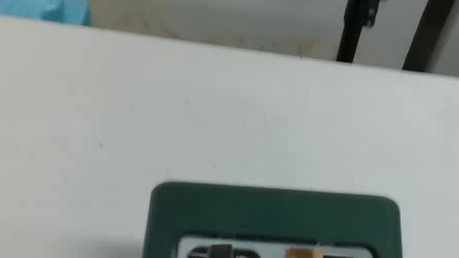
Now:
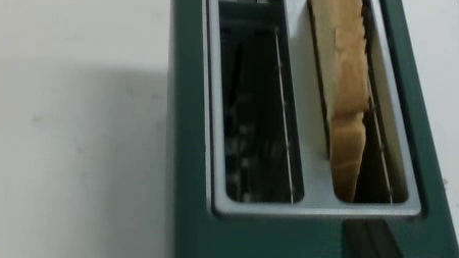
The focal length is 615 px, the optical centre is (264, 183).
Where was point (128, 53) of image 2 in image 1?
[133, 222]
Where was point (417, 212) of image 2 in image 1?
out of view
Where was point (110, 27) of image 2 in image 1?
[119, 190]
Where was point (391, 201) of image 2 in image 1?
out of view
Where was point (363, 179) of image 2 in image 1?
out of view
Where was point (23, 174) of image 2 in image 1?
out of view
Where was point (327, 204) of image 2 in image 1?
out of view
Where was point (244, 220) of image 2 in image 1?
out of view
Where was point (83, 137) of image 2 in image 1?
out of view
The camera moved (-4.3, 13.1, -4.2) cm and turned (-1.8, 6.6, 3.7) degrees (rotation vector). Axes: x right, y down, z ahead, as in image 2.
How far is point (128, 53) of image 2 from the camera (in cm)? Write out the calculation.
Match in image 1: (133, 222)
Lens distortion: small
With the camera's turn undone = (133, 222) rotated by (1.8, -6.6, -3.7) degrees = (59, 215)
Shift in y = 215 − 53 = 162 px
Pixels from centre = 215 − 183 = 32 px
Depth = (focal length × move down − pixels from centre × move ahead) / shift = (615 × 13.1 − 32 × (-4.2)) / 162 = (8056.5 − (-134.4)) / 162 = 8190.9 / 162 = 50.6 cm
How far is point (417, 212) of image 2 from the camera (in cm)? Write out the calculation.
Match in image 1: out of view, so can't triangulate
Depth ≈ 28.3 cm
